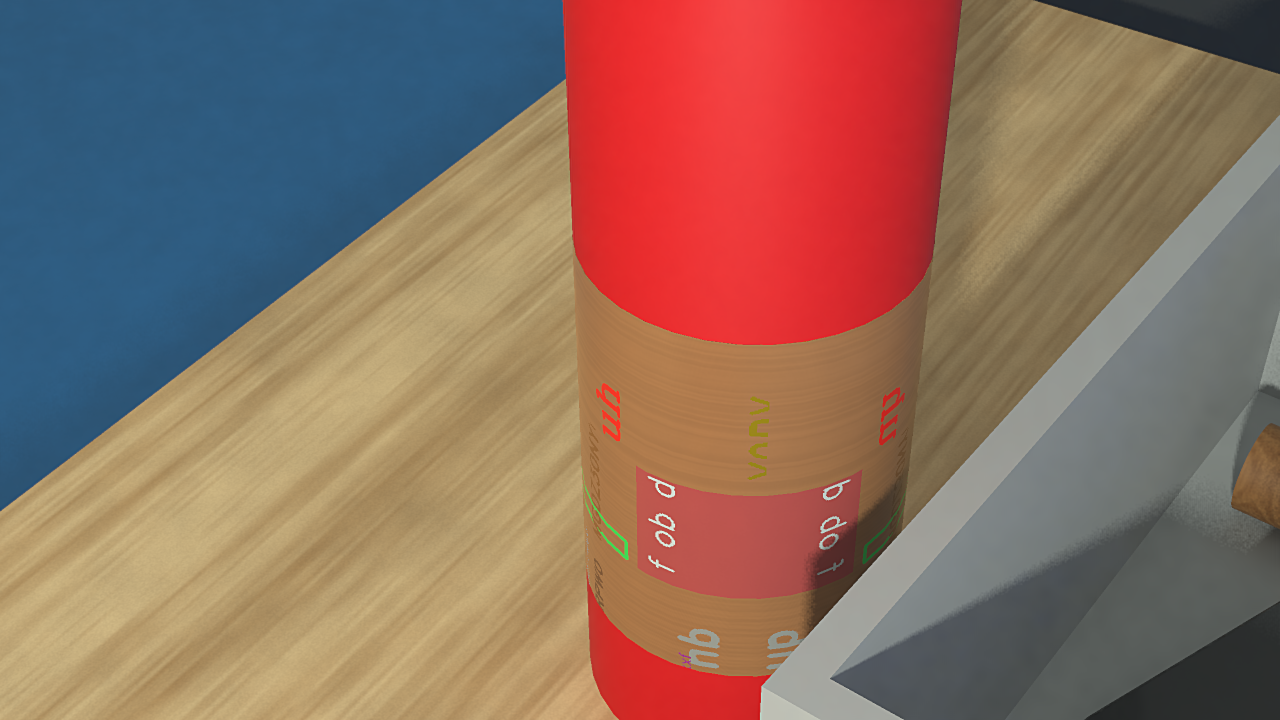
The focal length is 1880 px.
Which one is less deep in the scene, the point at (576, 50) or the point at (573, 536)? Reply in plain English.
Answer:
Checking the point at (576, 50) against the point at (573, 536), the one with less depth is the point at (576, 50).
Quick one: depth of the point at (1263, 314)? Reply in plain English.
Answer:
In this image, the depth of the point at (1263, 314) is roughly 59.9 centimetres.
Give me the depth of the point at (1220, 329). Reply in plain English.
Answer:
From where the picture was taken, the point at (1220, 329) is about 55.9 centimetres away.
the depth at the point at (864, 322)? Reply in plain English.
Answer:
The point at (864, 322) has a depth from the camera of 42.9 centimetres.
